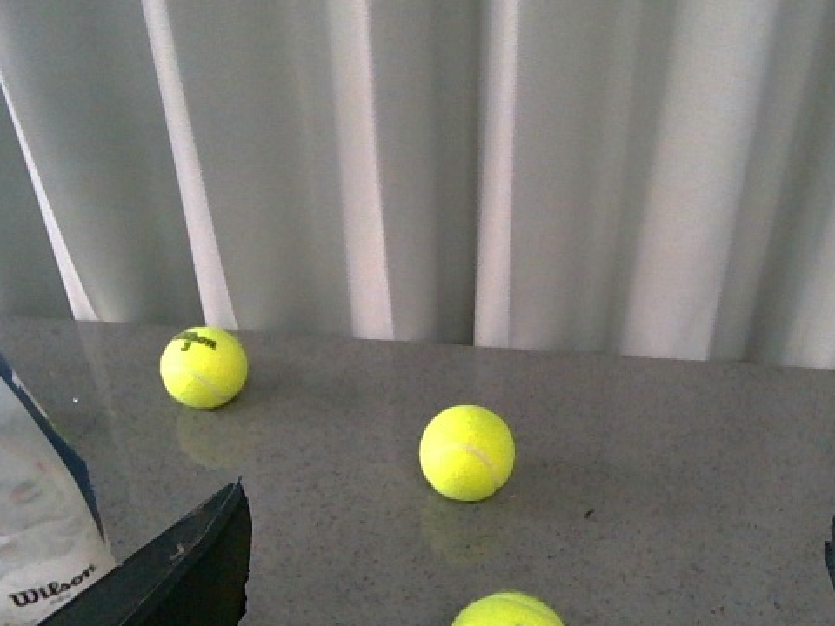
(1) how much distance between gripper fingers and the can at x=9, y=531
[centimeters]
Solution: 26.6
